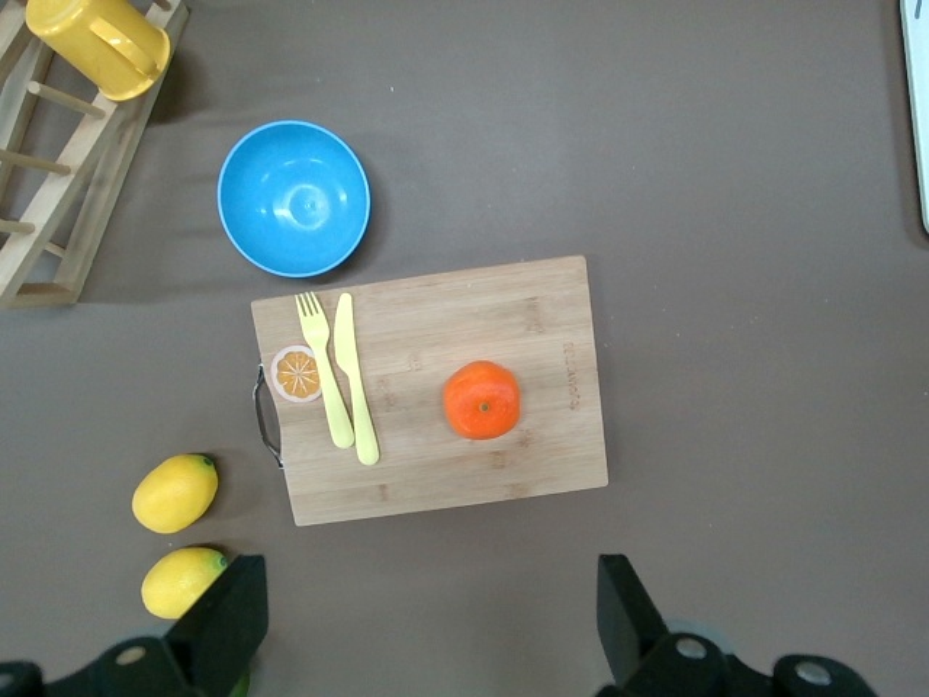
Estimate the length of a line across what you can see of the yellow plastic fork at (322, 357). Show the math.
Real size ≈ 15.7 cm
Edge pixels: (307, 293), (345, 448)
Size in pixels = sqrt((345 - 307)^2 + (448 - 293)^2) = 160 px
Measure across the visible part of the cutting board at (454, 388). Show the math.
Real size ≈ 32.1 cm
Edge pixels: (277, 411), (597, 371)
Size in pixels = sqrt((597 - 277)^2 + (411 - 371)^2) = 322 px
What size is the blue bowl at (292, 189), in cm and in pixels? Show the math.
Real size ≈ 13.5 cm
Edge pixels: (293, 121), (293, 276)
Size in pixels = 276 - 121 = 155 px
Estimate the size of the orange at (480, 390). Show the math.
Real size ≈ 7.3 cm
Edge pixels: (479, 360), (483, 439)
Size in pixels = sqrt((483 - 479)^2 + (439 - 360)^2) = 79 px
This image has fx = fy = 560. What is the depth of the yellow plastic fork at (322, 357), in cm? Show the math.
Distance from the camera = focal length * real size / size in pixels = 560 * 15.7 / 160 = 55.0 cm
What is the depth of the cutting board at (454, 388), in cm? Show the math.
Distance from the camera = focal length * real size / size in pixels = 560 * 32.1 / 322 = 55.8 cm
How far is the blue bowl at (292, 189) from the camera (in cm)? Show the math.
Distance from the camera = focal length * real size / size in pixels = 560 * 13.5 / 155 = 48.8 cm
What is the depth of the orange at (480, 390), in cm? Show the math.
Distance from the camera = focal length * real size / size in pixels = 560 * 7.3 / 79 = 51.7 cm
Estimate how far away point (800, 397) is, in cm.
57.6
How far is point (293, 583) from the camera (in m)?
0.60
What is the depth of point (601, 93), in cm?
53.1
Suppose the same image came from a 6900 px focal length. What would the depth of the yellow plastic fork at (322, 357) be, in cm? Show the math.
Distance from the camera = focal length * real size / size in pixels = 6900 * 15.7 / 160 = 677.1 cm
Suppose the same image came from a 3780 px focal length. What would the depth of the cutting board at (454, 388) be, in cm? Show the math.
Distance from the camera = focal length * real size / size in pixels = 3780 * 32.1 / 322 = 376.8 cm
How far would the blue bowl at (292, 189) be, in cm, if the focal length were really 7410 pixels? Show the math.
Distance from the camera = focal length * real size / size in pixels = 7410 * 13.5 / 155 = 645.4 cm
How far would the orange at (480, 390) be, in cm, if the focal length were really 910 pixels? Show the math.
Distance from the camera = focal length * real size / size in pixels = 910 * 7.3 / 79 = 84.1 cm
